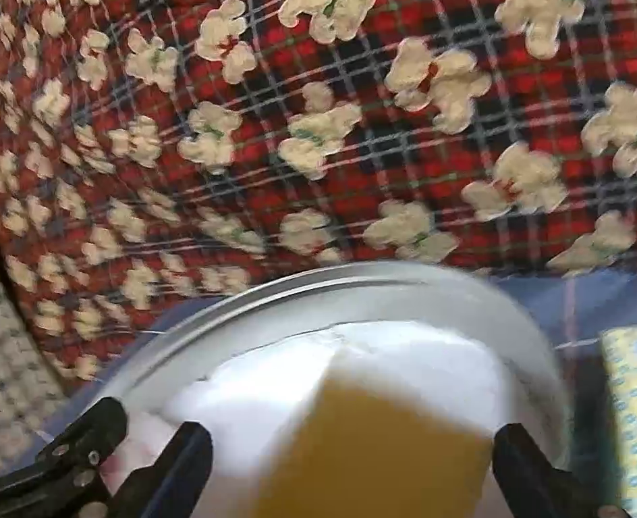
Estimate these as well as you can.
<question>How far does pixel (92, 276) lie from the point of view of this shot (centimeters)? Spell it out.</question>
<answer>sixty-three centimetres</answer>
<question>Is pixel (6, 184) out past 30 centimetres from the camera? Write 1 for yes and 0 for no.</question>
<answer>1</answer>
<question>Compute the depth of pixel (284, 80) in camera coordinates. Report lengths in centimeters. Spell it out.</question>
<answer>thirty-two centimetres</answer>
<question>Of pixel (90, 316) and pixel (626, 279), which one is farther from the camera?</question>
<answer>pixel (90, 316)</answer>
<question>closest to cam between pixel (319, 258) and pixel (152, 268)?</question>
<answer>pixel (319, 258)</answer>
